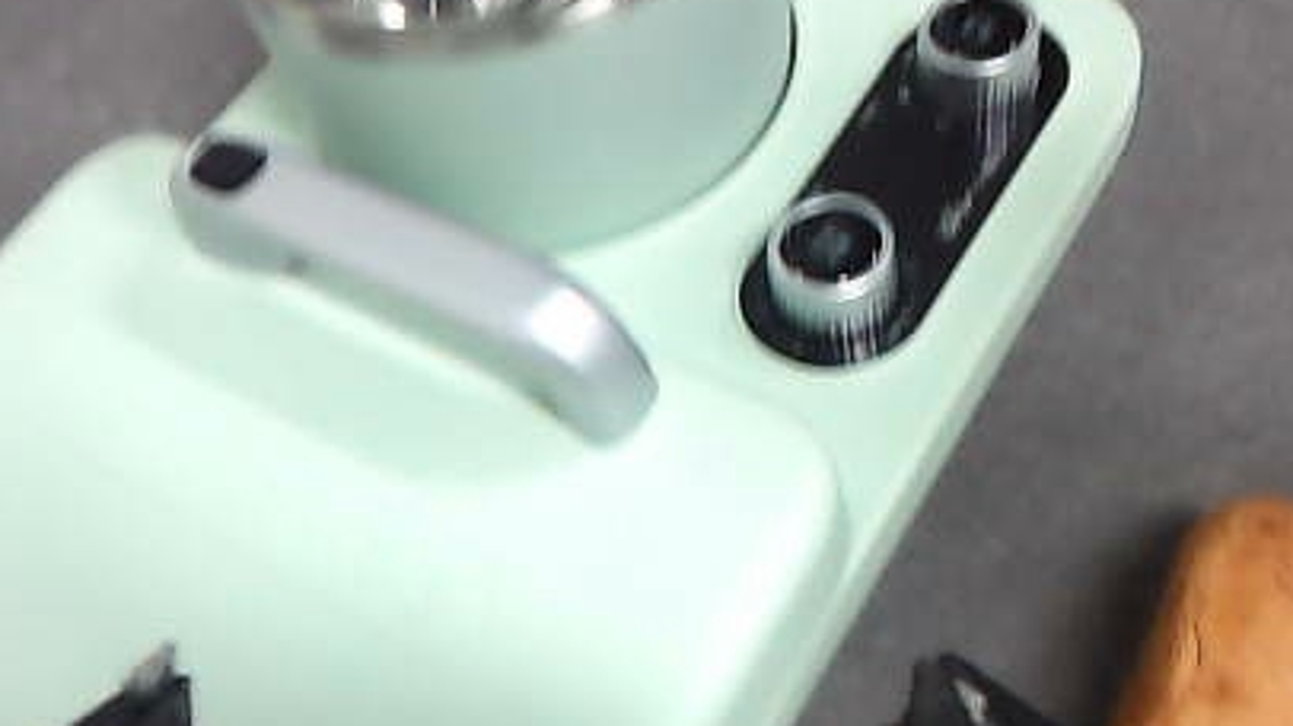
Dragging a cursor across the photo from the right edge to the left edge, which would it pass first, the potato or the grey handle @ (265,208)?
the potato
After a left-right flip of the picture, where would the grey handle sit relative to the potato: left or right?
right
If the gripper ignored the item closer to the image's bottom edge, which of the potato or the grey handle would it pick?
the grey handle
